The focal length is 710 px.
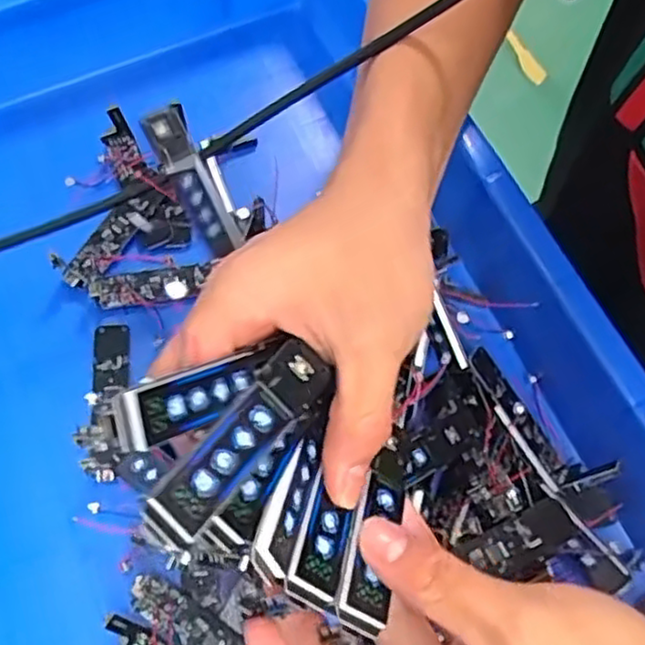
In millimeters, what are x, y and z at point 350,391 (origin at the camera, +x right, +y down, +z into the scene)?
(9, 22, 236)

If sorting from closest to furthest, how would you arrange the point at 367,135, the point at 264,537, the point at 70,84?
the point at 264,537, the point at 367,135, the point at 70,84

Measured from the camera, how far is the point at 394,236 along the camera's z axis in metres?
0.257

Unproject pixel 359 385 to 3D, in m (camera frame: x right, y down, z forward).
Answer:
(0.012, 0.021, 0.237)

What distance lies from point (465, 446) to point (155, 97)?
27.2cm

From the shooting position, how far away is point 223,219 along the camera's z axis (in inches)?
13.44

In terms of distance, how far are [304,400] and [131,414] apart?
0.062 meters

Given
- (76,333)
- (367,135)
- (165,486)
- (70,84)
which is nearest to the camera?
(165,486)

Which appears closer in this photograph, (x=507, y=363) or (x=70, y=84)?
(x=507, y=363)

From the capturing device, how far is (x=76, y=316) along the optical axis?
383 mm

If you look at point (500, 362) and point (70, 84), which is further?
point (70, 84)

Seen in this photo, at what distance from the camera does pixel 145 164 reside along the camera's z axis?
40.3 centimetres

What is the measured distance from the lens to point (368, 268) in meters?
0.246

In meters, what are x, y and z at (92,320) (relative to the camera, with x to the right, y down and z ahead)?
(-0.126, -0.001, 0.383)

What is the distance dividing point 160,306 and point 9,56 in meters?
0.173

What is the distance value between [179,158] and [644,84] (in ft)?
0.678

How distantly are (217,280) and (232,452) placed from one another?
0.187 feet

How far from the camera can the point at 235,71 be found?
44.1 centimetres

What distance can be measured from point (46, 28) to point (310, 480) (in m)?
0.303

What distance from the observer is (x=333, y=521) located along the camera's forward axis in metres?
0.243

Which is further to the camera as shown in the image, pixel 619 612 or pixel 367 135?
pixel 367 135

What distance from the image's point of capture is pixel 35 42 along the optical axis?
389 millimetres

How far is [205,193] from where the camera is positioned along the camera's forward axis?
32.9cm
